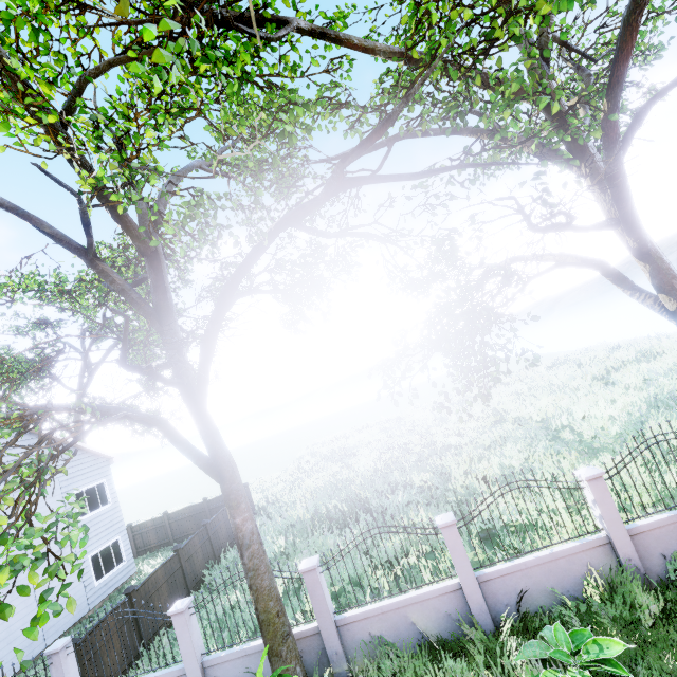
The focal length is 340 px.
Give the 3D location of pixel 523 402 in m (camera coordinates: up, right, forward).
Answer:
(-4.51, 12.99, 23.83)

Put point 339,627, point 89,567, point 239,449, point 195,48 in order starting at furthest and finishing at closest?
point 239,449
point 89,567
point 339,627
point 195,48

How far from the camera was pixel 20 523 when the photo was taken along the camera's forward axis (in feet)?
12.2

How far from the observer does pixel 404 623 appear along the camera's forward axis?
24.6ft

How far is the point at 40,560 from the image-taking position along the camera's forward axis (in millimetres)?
3684

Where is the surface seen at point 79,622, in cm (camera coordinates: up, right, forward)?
(-1212, -1104, 1445)

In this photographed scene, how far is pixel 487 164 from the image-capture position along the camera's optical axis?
16.6 ft

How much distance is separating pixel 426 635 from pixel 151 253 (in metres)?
10.0

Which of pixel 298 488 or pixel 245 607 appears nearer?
pixel 245 607

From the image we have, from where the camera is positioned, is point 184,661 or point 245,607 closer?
point 184,661

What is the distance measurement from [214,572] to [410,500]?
8700mm

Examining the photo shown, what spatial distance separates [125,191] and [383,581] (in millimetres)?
12096

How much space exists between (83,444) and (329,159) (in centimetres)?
1809

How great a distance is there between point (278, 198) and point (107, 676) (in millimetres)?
14247

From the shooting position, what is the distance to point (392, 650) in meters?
7.00

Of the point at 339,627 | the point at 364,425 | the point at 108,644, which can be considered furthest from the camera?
the point at 364,425

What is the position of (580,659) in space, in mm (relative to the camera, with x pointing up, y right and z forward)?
(-5409, 4072, 5703)

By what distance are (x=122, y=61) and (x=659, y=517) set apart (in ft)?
44.6

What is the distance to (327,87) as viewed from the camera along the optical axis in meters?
4.72

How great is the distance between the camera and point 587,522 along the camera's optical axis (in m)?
9.23

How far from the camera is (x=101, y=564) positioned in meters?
16.3

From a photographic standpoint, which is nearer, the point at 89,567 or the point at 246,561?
the point at 246,561

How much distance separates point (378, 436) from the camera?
30.2m
